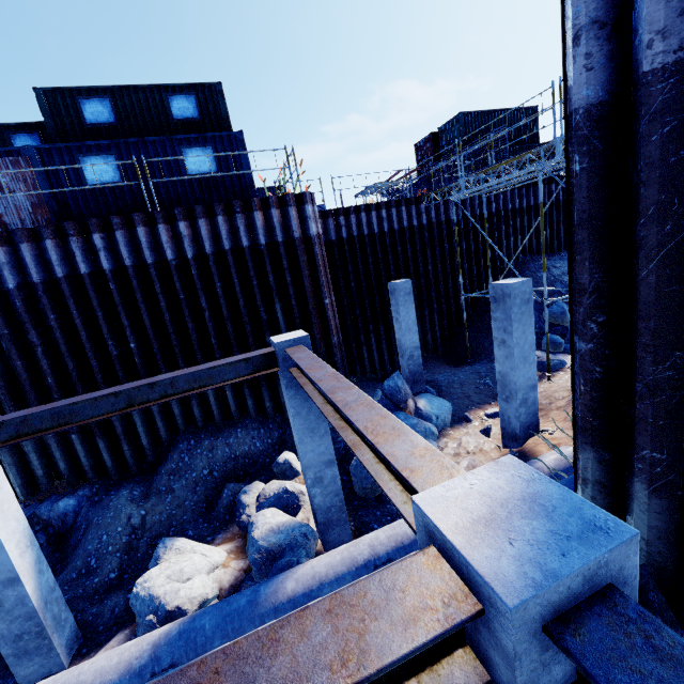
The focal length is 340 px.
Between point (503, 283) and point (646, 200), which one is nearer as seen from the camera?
point (646, 200)

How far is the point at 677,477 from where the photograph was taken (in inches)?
113

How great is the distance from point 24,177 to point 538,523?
14016 millimetres

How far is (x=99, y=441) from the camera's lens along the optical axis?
30.4 feet

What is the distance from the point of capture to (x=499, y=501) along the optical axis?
4.95 ft

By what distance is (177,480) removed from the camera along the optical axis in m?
9.09

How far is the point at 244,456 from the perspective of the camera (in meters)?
9.74

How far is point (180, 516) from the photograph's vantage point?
838cm

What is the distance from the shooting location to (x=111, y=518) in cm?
793

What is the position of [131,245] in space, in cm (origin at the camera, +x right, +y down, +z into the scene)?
(-546, -251, 889)

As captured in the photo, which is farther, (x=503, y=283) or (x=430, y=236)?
(x=430, y=236)

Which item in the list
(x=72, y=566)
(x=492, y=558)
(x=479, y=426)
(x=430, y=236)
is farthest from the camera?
(x=430, y=236)

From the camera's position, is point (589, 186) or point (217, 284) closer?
point (589, 186)

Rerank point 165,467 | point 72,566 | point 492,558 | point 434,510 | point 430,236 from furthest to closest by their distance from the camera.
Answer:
point 430,236 → point 165,467 → point 72,566 → point 434,510 → point 492,558

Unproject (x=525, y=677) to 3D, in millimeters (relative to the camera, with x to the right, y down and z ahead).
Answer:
(624, 1141, 1165)

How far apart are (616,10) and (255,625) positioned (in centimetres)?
764

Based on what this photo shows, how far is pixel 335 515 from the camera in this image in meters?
6.68

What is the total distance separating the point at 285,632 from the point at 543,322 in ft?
57.9

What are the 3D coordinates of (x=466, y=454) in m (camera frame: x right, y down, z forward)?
(3.21, 2.91, 8.83)

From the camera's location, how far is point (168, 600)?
554 centimetres

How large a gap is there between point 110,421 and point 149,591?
16.7ft

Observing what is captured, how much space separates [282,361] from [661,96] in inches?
202

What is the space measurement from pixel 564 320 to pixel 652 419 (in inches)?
564
